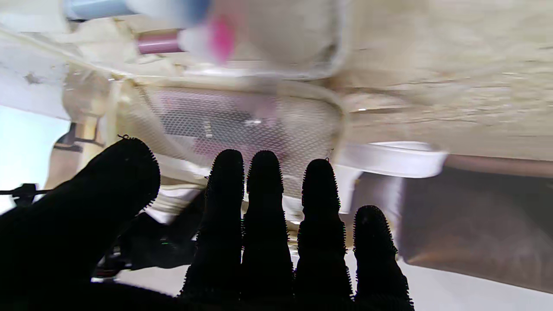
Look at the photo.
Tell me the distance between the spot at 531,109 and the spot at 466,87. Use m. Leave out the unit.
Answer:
0.085
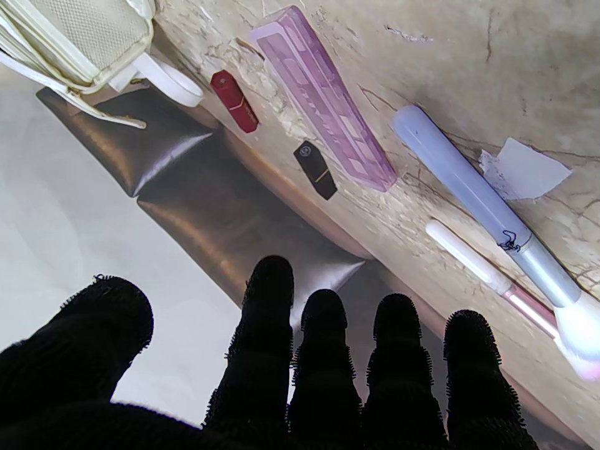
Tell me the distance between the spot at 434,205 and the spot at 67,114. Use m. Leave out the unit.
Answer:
0.808
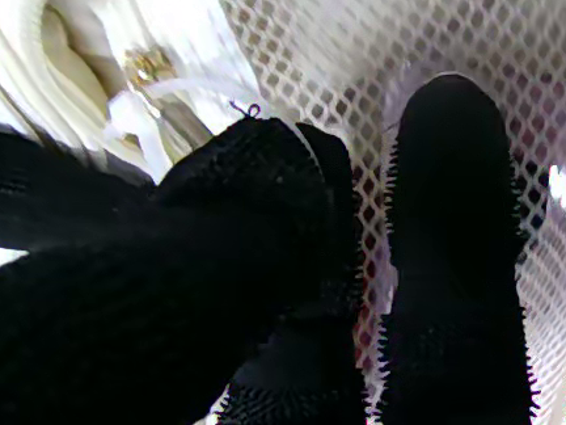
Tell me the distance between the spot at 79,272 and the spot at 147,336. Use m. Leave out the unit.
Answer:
0.008
